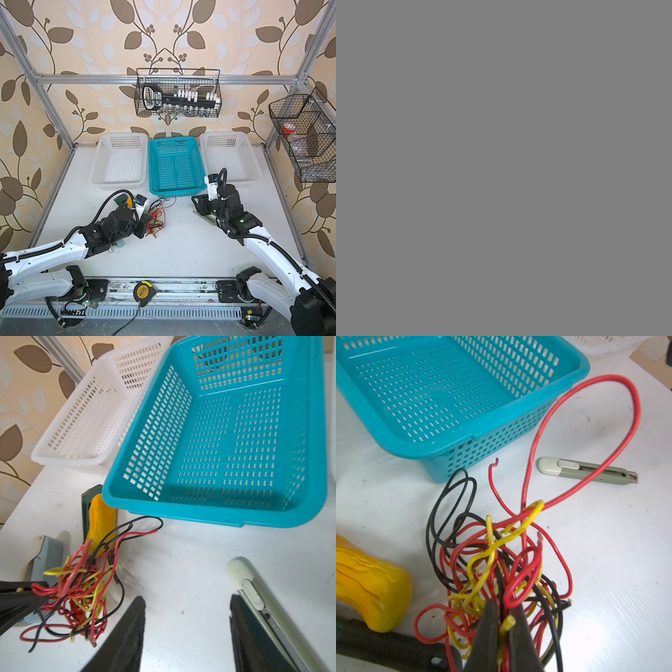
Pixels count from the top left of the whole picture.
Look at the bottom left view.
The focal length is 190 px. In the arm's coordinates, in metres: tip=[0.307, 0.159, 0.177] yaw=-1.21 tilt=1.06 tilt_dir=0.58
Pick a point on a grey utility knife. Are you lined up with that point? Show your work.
Grey utility knife: at (251, 586)
Where the gripper would land if lowered straight down: (236, 615)
Offset right in the image ≈ 0.024 m
Offset up in the image ≈ 0.029 m
Image right, in the arm's axes = (cos(yaw), sin(yaw)) = (cos(-1.21), sin(-1.21)) = (0.353, -0.936)
Image up, in the arm's axes = (-sin(yaw), cos(yaw)) = (0.936, 0.353)
Move = offset right * image right + offset up * image up = 0.024 * (0.353, -0.936) + 0.029 * (0.936, 0.353) = (0.036, -0.012) m
Goal = tip + move = (0.307, 0.159) + (0.036, -0.012) = (0.343, 0.147) m
Length of the move = sqrt(0.036^2 + (-0.012)^2) = 0.038 m
Lined up (within 0.02 m)? 0.038 >= 0.02, so no
